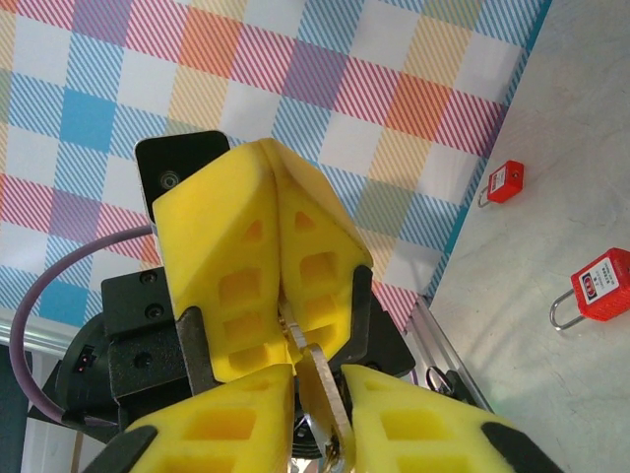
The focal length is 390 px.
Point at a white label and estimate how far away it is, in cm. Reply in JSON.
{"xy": [598, 280], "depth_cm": 29.4}
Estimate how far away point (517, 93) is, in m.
0.554
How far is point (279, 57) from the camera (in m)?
0.617
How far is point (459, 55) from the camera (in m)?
0.610
